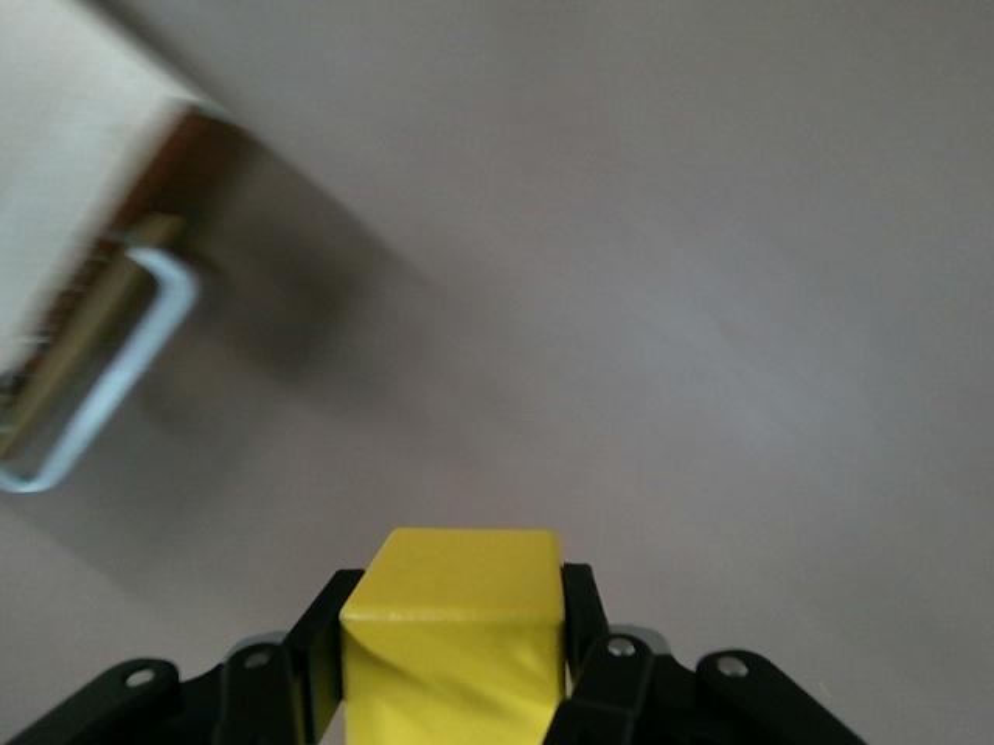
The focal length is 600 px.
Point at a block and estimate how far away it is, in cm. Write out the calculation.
Location: (454, 620)
Endpoints: (344, 637), (563, 637)
Size in pixels = 563 - 344 = 219 px
Real size: about 4.6 cm
Depth = focal length * real size / size in pixels = 600 * 4.6 / 219 = 12.6 cm
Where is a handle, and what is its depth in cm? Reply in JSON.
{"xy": [177, 286], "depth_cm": 34.0}
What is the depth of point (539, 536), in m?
0.168
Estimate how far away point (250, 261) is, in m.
0.429
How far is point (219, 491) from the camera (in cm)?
45.5
